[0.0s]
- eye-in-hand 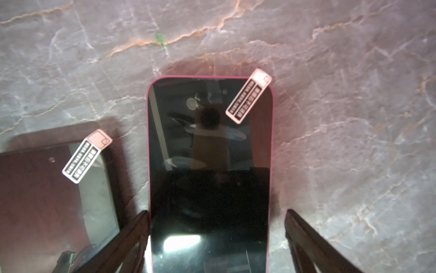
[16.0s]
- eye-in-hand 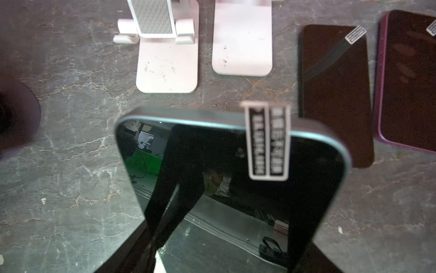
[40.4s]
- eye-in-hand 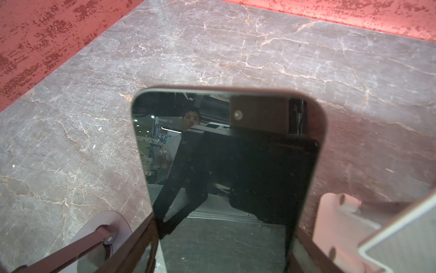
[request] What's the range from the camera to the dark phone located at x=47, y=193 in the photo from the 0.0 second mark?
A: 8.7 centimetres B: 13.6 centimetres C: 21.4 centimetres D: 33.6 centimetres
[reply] A: 8.7 centimetres
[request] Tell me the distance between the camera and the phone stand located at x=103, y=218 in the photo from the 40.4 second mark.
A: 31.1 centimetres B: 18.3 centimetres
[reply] B: 18.3 centimetres
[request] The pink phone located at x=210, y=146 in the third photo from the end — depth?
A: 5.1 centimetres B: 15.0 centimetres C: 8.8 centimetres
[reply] C: 8.8 centimetres
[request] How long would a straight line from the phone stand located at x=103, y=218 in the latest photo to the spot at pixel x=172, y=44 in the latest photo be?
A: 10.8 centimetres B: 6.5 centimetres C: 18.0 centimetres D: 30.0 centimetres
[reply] D: 30.0 centimetres
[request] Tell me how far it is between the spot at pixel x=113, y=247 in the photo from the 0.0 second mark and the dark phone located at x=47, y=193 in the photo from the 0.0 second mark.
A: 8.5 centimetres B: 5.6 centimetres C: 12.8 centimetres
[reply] B: 5.6 centimetres
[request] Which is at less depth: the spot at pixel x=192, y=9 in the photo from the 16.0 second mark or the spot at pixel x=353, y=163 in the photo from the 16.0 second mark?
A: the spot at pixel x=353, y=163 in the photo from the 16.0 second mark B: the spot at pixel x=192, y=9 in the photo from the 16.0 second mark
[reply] A: the spot at pixel x=353, y=163 in the photo from the 16.0 second mark
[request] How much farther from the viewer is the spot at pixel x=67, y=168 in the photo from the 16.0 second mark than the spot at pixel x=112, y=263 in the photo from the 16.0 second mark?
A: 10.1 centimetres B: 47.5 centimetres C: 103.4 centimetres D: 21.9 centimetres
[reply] A: 10.1 centimetres
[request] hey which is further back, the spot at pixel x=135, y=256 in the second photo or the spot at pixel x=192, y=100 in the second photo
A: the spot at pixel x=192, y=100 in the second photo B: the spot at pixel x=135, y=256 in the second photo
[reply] A: the spot at pixel x=192, y=100 in the second photo
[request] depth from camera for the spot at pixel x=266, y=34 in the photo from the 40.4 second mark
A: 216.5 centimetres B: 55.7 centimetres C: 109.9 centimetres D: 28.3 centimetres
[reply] D: 28.3 centimetres
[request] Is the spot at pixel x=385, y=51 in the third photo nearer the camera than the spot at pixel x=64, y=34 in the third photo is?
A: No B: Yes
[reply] B: Yes
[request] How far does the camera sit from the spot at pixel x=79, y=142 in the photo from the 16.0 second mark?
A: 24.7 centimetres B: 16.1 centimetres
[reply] B: 16.1 centimetres
